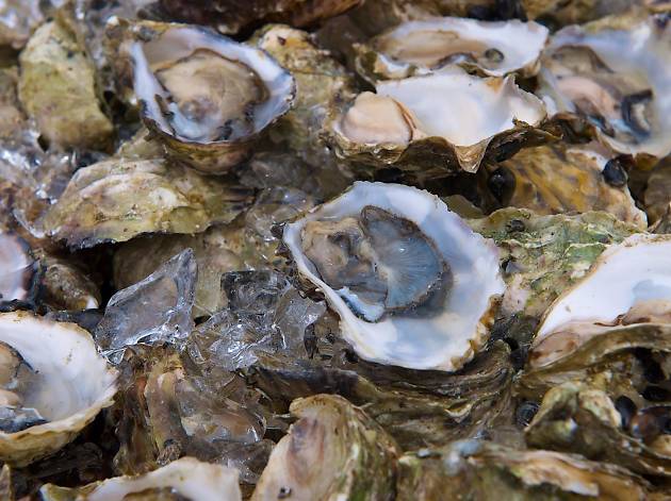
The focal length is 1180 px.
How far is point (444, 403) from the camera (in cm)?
36.8
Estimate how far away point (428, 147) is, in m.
0.43
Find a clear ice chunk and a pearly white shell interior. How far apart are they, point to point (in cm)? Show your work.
Clear ice chunk: pixel (255, 321), depth ≈ 41.9 cm
Pearly white shell interior: pixel (458, 303), depth ≈ 39.9 cm
Gap in the image plane ≈ 7.1 cm
Depth gap = 41.9 - 39.9 = 2.0 cm
Distance = √(gap in the image plane² + depth gap²) = √(7.1² + 2.0²) = 7.4 cm
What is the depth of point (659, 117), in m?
0.50
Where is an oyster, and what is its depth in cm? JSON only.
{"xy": [435, 121], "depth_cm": 45.9}
